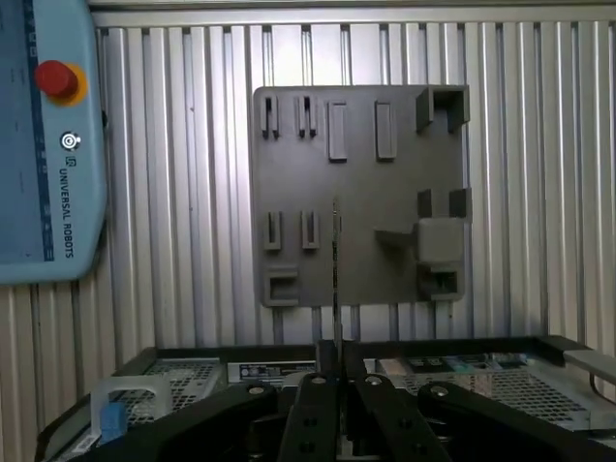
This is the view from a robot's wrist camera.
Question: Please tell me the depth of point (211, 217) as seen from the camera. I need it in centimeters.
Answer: 37.9 cm, roughly.

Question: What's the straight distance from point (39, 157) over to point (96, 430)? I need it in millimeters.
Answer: Roughly 245 mm.

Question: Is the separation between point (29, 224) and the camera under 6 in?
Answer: no

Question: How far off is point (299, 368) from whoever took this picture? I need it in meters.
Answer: Around 0.367 m.

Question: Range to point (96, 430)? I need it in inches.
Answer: Around 8.8 in.

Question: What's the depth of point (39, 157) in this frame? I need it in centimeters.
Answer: Its depth is about 33.7 cm.

